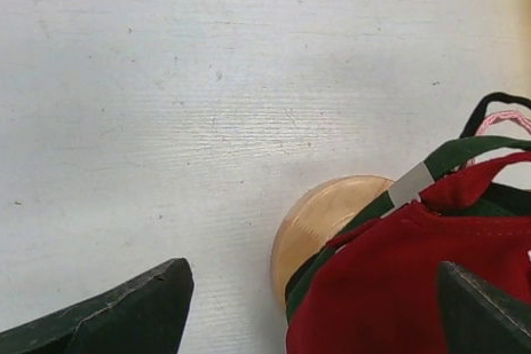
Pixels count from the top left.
### Is the fingertip distance to the red hat @ [365, 341] shorter than 3 centimeters? Return a boolean.
false

